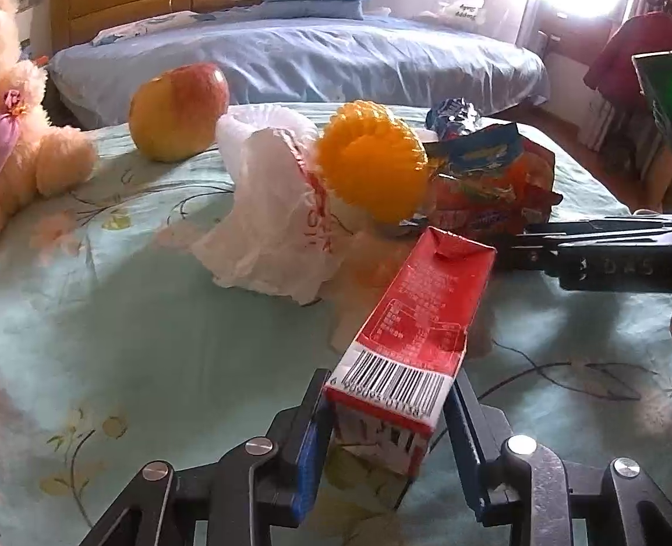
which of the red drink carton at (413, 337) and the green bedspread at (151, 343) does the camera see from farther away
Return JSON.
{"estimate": "green bedspread"}
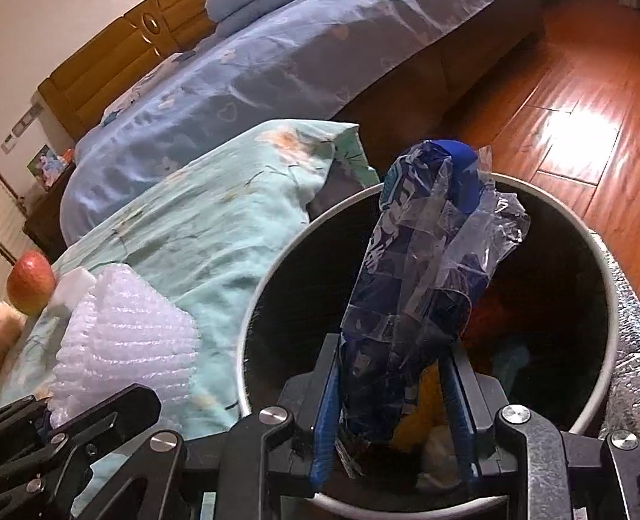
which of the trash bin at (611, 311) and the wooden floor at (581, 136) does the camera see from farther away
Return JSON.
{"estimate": "wooden floor"}
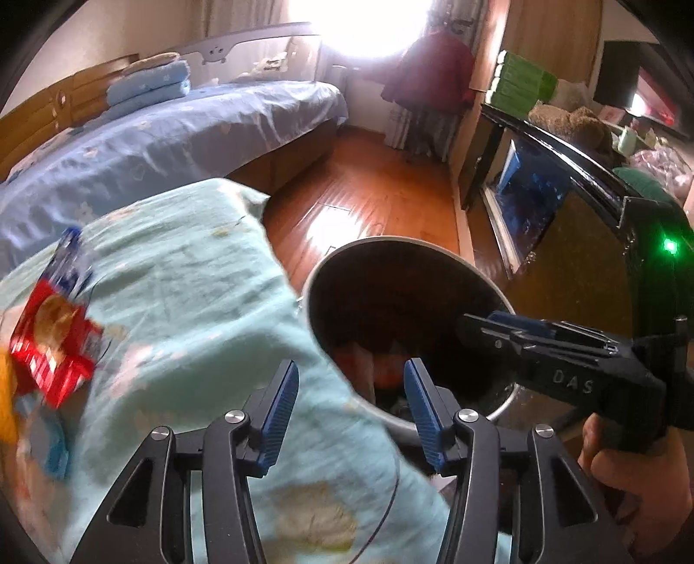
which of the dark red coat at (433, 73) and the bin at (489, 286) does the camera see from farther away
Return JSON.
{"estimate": "dark red coat"}
